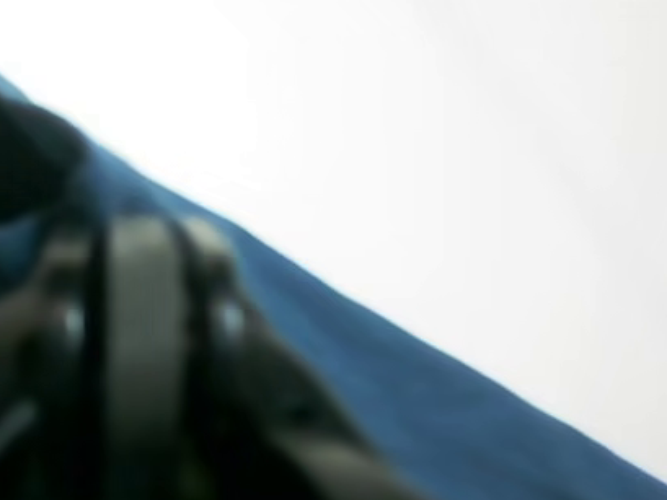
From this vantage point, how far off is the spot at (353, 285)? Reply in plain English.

Maybe 25.9 cm.

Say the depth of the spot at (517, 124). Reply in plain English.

Depth: 31.7 cm.

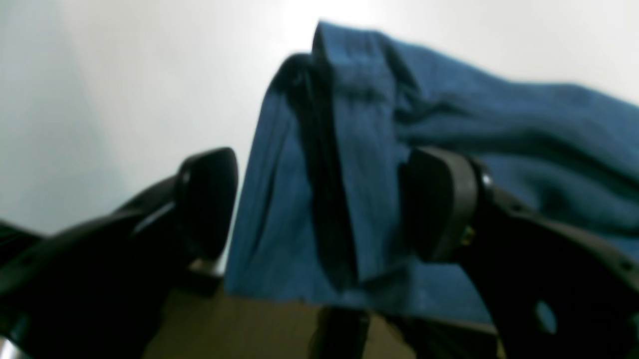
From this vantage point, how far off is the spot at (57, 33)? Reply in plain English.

Maybe 10.4 cm.

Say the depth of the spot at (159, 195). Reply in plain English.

Depth: 7.0 cm.

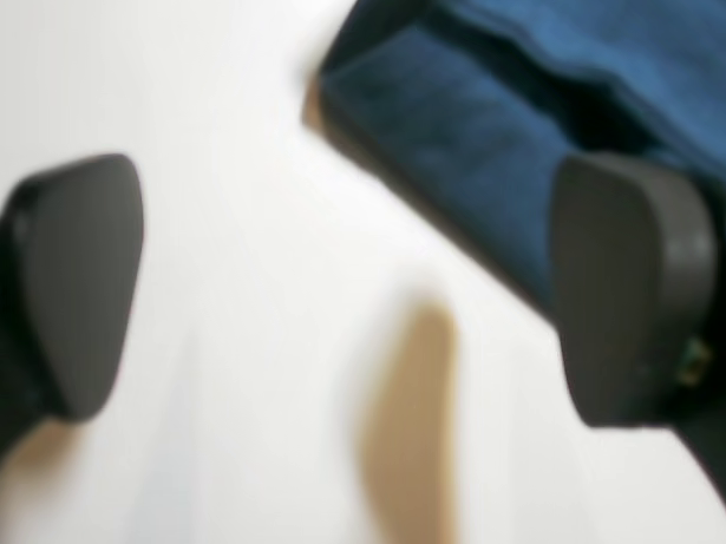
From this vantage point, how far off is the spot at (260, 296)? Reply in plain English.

Maybe 15.9 cm.

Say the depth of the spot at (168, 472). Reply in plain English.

Depth: 15.6 cm.

